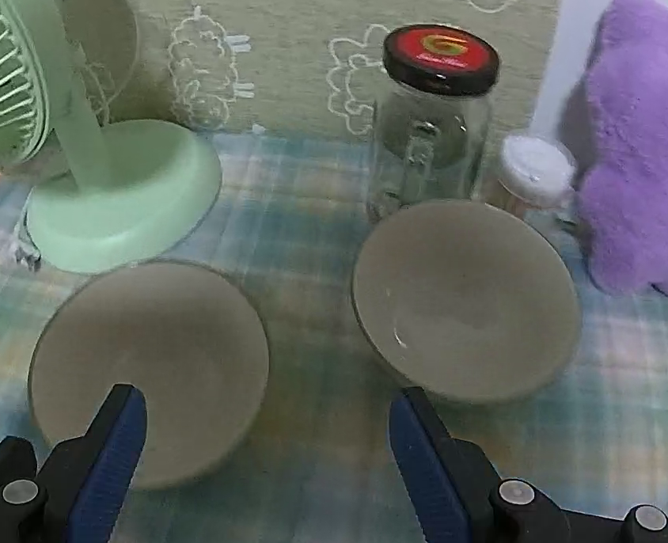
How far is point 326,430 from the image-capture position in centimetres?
27.2

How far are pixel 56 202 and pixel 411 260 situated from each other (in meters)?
0.285

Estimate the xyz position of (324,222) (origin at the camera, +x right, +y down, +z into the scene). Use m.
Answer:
(-0.007, -0.037, 0.367)

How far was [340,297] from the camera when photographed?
0.328m

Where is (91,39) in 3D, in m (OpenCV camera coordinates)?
(-0.214, -0.213, 0.367)

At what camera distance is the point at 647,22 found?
0.267 metres

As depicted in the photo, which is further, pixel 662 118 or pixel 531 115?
pixel 531 115

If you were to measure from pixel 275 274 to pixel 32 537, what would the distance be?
0.281m

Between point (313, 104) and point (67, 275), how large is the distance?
0.252 m

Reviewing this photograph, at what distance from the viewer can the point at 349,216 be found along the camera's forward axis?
372 millimetres

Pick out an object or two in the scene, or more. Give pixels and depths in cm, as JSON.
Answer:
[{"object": "small white-lidded jar", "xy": [535, 172], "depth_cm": 30.6}, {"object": "black lid", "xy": [442, 61], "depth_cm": 25.6}, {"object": "purple plush", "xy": [653, 148], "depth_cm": 27.4}]

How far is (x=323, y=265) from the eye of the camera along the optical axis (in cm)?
34.3

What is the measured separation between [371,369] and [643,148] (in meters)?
0.239

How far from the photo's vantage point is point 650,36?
10.58 inches

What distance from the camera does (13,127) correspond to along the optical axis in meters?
0.203

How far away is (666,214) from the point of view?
0.925ft

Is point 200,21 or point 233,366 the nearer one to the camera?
point 233,366
